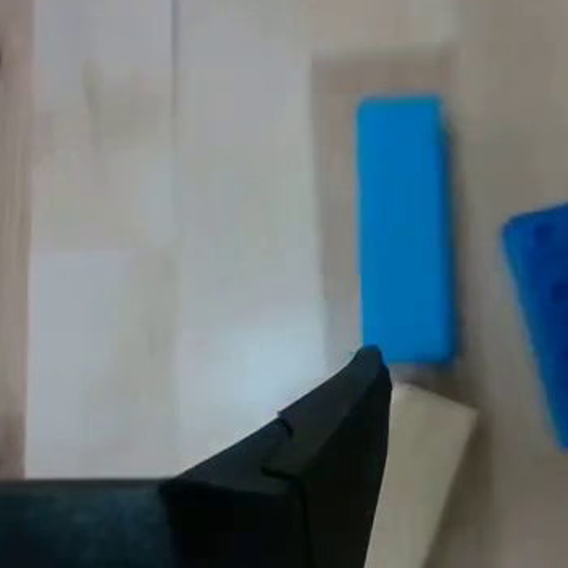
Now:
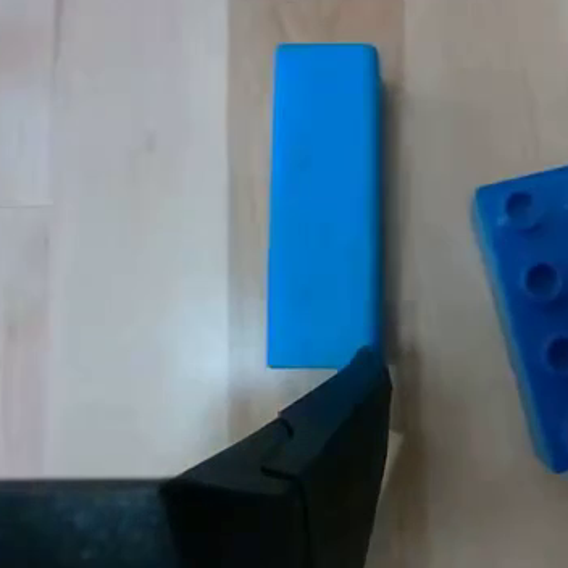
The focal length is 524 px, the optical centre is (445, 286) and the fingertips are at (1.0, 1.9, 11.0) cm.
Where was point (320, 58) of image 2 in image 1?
[396, 111]
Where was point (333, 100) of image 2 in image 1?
[408, 145]
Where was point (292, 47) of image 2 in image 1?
[374, 102]
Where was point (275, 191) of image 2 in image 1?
[364, 221]
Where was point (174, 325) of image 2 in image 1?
[280, 329]
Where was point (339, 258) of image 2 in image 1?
[418, 274]
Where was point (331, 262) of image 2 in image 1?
[411, 277]
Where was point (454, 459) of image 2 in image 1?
[515, 435]
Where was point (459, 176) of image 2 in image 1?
[508, 200]
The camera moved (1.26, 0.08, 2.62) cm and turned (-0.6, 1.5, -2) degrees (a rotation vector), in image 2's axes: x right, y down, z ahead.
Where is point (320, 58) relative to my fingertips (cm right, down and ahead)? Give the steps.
Match in image 1: (396, 111)
Lens distortion: small
Without the rotation = (396, 111) rotated by (0.6, -1.5, 2) degrees = (388, 103)
Parallax in x = 388 - 320 = 68 px
Pixels from centre = 388 - 445 = -57 px
Depth = (focal length * move right - pixels from centre * move ahead) / parallax = (524 * 1.26 - (-57) * 2.62) / 68 = (660.24 - (-149.34)) / 68 = 809.58 / 68 = 11.9 cm
Right of the camera = (x - centre x) * depth / focal length = (320 - 445) * 11.9 / 524 = -2.8 cm
Down from the camera = (y - centre y) * depth / focal length = (58 - 286) * 11.9 / 524 = -5.2 cm
From the fingertips = (right, down, depth) - fingertips = (-2.8, -5.2, 11.9) - (1.0, 1.9, 11.0) = (-3.8, -7.1, 0.9) cm
Would the fingertips close on that exact spot? no
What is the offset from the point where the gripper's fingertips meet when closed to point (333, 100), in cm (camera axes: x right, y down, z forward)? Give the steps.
Match in image 1: (408, 145)
Lens distortion: small
Without the rotation = (408, 145) rotated by (0.6, -1.5, 2) degrees = (399, 137)
Parallax in x = 399 - 333 = 66 px
Pixels from centre = 399 - 445 = -46 px
Depth = (focal length * move right - pixels from centre * move ahead) / parallax = (524 * 1.26 - (-46) * 2.62) / 66 = (660.24 - (-120.52)) / 66 = 780.76 / 66 = 11.8 cm
Right of the camera = (x - centre x) * depth / focal length = (333 - 445) * 11.8 / 524 = -2.5 cm
Down from the camera = (y - centre y) * depth / focal length = (100 - 286) * 11.8 / 524 = -4.2 cm
From the fingertips = (right, down, depth) - fingertips = (-2.5, -4.2, 11.8) - (1.0, 1.9, 11.0) = (-3.5, -6.1, 0.8) cm
Would the fingertips close on that exact spot? no
